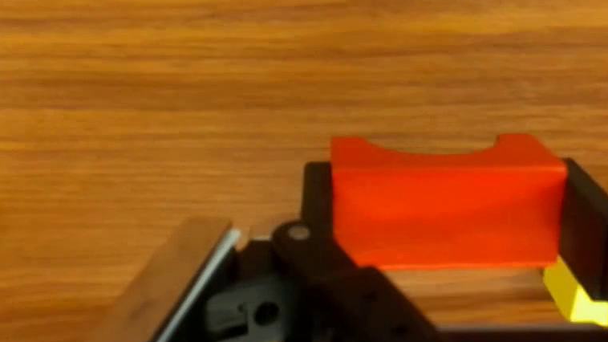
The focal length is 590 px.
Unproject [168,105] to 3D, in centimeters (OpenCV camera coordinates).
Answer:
(-5.1, -2.5, 22.7)

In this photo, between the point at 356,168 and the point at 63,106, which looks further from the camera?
the point at 63,106

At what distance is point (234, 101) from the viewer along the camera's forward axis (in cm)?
22.5

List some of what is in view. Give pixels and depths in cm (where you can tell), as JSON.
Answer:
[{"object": "yellow block", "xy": [579, 296]}, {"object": "red block", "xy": [447, 212], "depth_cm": 15.1}]

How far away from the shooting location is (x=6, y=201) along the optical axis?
9.75 inches

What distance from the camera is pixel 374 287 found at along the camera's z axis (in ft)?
0.32

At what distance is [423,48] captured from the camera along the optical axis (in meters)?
0.21

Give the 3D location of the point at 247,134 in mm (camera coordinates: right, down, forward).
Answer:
(-22, -14, 230)

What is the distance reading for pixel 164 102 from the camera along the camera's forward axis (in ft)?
0.74

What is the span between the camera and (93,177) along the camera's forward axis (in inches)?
9.50

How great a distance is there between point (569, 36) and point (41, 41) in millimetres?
192

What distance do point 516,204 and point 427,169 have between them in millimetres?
25

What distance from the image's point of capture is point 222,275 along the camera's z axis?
0.378 ft

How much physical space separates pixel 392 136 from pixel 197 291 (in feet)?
0.45

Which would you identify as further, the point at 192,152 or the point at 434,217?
the point at 192,152

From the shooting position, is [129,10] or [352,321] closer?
[352,321]

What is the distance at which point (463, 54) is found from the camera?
0.21m

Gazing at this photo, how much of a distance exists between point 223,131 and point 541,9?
12.7 cm
